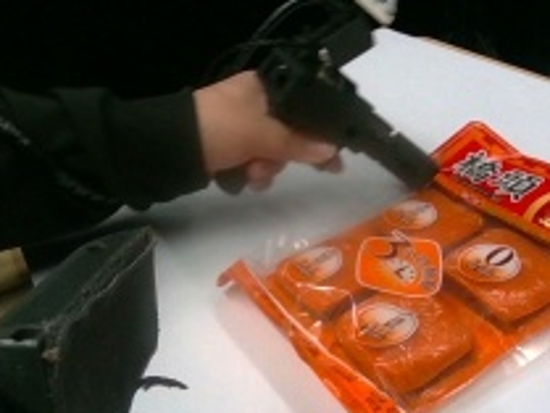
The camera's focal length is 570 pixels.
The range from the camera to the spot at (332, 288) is 35 centimetres.
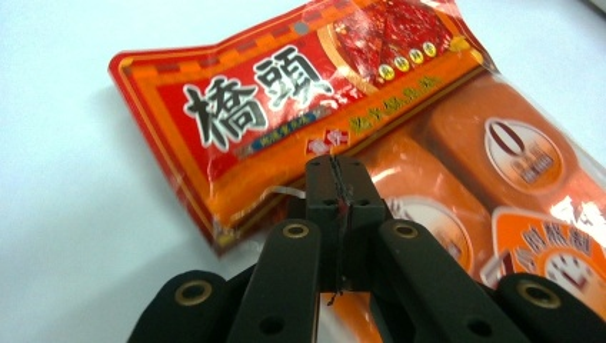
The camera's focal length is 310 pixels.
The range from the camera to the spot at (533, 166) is 13 centimetres.
